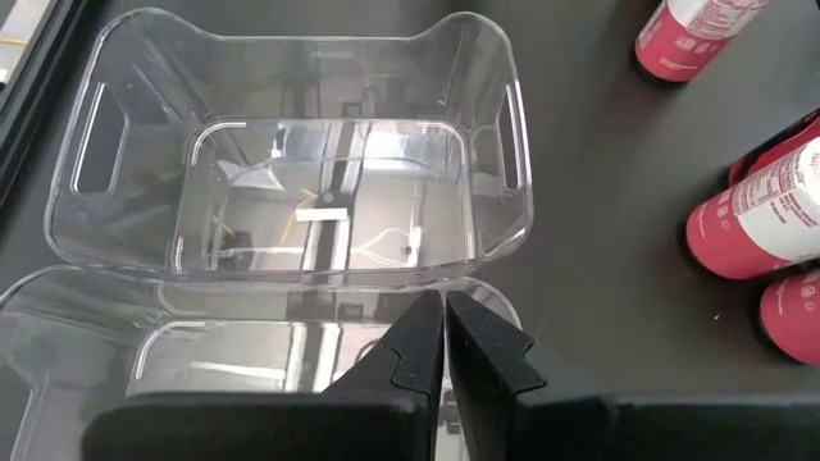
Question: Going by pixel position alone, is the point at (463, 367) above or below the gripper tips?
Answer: Below.

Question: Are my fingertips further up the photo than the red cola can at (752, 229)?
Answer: No.

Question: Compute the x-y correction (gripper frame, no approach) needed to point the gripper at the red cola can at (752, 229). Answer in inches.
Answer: Right by 8.3 inches; down by 1.3 inches.

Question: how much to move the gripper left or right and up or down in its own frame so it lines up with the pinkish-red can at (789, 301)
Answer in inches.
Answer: Right by 9.8 inches; down by 3.3 inches.

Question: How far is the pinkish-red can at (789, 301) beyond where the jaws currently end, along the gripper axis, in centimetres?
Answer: 15.4 centimetres.

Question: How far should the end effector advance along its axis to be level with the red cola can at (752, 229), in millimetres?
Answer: 158 millimetres.

